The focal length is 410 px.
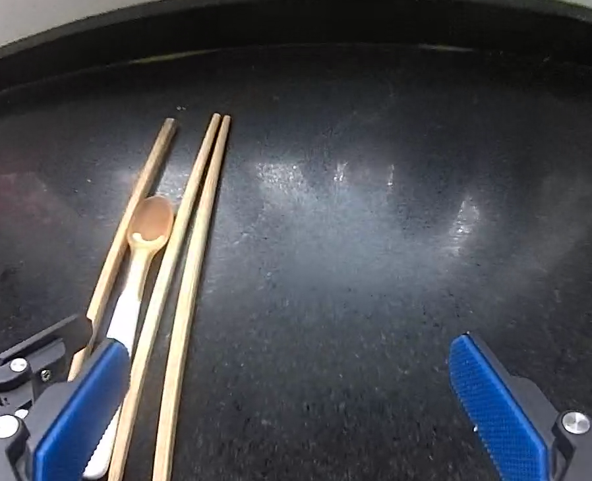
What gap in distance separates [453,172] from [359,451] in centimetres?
14.0

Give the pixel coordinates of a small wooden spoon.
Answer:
[148, 232]

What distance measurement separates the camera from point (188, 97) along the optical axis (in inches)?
9.44

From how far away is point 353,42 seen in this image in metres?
0.24

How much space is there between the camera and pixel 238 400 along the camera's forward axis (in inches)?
6.43

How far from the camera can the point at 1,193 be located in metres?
0.23

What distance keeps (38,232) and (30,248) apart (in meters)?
0.01

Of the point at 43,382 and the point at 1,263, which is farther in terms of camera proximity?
the point at 1,263

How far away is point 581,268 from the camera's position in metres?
0.16

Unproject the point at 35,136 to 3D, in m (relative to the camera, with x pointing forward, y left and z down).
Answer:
(0.253, 0.197, -0.077)

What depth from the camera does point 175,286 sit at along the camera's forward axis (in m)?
0.19

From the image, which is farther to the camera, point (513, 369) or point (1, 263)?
point (1, 263)

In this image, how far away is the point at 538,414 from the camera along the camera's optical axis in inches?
2.81

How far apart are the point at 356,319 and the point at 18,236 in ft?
0.70

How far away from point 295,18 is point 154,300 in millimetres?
188

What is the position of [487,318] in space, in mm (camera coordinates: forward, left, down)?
(163, -85, 35)

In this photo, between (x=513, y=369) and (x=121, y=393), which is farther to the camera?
(x=513, y=369)

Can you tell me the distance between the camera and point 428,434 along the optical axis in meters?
0.15

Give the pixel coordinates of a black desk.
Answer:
[422,259]
